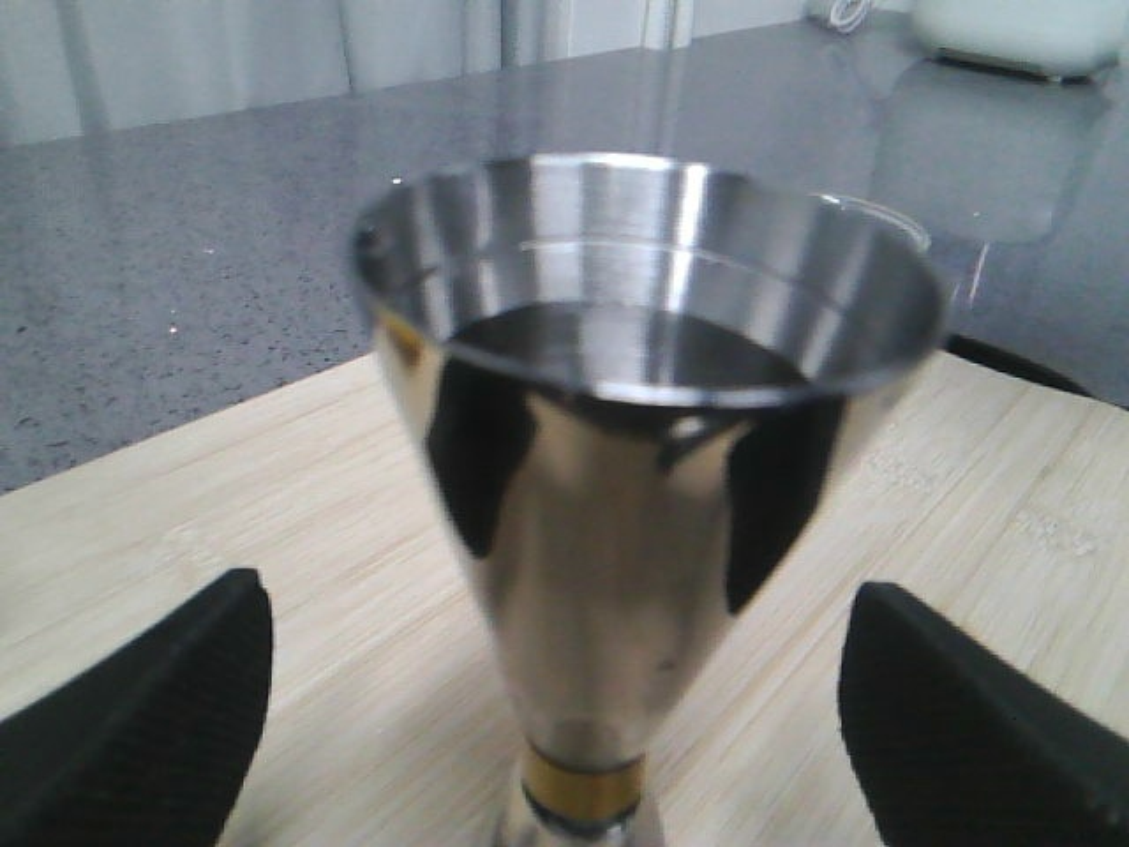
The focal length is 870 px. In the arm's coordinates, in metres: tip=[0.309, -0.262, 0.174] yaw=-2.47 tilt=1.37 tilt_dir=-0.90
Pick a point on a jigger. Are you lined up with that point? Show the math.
Jigger: pixel (641, 353)
Where the gripper would land if lowered vertically: (562, 634)
Error right in the picture ≈ 0.006 m
Error up in the picture ≈ 0.008 m
Picture right, in the arm's axes = (cos(yaw), sin(yaw)) = (cos(-2.47), sin(-2.47)) = (-0.783, -0.622)
Picture up, in the arm's axes = (-sin(yaw), cos(yaw)) = (0.622, -0.783)
Move = error right × picture right + error up × picture up = 0.006 × (-0.783, -0.622) + 0.008 × (0.622, -0.783) = (0.000, -0.010) m
Goal = tip + move = (0.309, -0.262) + (0.000, -0.010) = (0.309, -0.272) m
Length of the move = √(0.000² + (-0.010)²) = 0.010 m
Lined up (within 0.02 m)? 0.010 < 0.02, so yes
